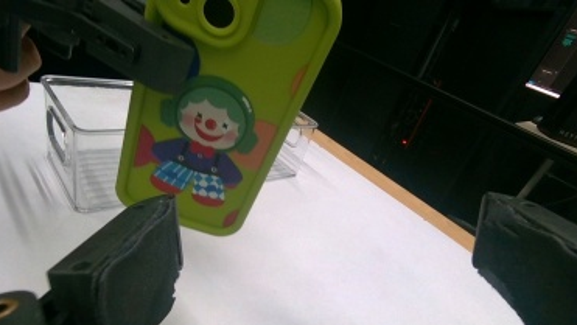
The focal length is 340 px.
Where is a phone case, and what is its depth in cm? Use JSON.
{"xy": [206, 134], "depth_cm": 17.0}
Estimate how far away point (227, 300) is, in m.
0.240
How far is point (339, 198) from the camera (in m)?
0.424
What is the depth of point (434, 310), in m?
0.305
